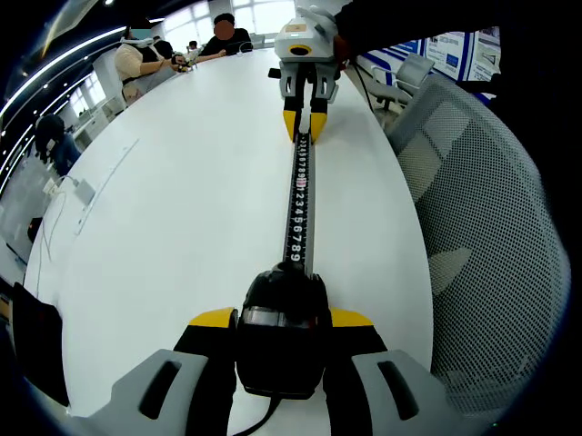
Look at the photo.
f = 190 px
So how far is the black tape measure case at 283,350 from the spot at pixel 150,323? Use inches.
It comes to 6.7 in.
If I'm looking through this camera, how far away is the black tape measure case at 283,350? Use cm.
Somewhere near 6.9 cm.
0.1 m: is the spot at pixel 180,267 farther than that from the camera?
Yes
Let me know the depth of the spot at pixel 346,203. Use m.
Somewhere near 0.211 m.
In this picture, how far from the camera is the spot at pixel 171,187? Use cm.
Estimated at 24.8 cm.
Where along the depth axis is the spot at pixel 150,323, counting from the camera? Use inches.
The camera is 5.7 in from the spot at pixel 150,323.
